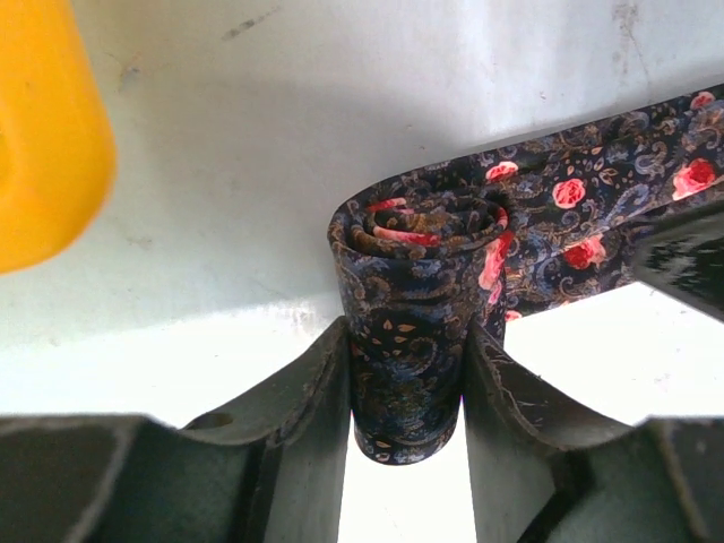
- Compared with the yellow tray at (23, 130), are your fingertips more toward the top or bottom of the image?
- Bottom
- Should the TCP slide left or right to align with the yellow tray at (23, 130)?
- Left
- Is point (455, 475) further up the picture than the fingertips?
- No
